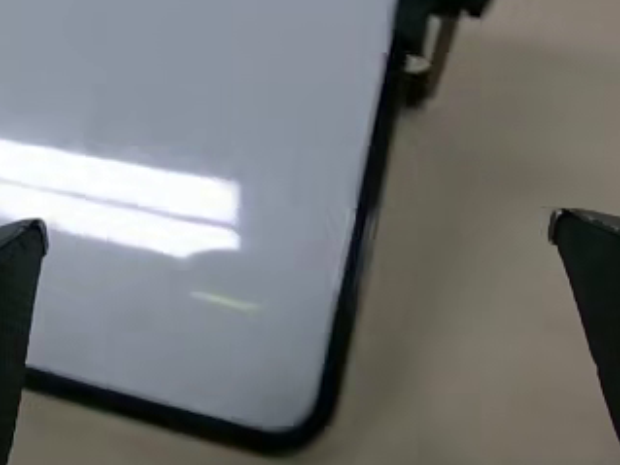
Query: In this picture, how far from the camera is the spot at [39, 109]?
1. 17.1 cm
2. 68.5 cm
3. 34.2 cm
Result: 1
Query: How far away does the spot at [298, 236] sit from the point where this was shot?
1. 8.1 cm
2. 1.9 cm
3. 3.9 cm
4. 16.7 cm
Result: 4
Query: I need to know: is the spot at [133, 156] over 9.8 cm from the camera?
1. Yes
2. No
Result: 1
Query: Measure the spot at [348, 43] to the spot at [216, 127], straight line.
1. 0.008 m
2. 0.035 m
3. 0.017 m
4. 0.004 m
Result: 2
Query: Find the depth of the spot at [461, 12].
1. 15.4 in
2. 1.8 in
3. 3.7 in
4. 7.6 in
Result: 4
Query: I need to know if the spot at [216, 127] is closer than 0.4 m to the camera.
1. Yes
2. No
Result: 1
